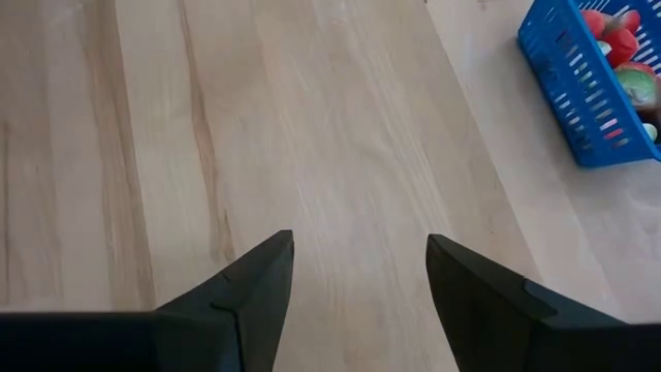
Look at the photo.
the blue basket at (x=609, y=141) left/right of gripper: right
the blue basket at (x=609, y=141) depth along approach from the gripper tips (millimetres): 117
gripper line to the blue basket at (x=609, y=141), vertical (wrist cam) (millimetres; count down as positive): -8
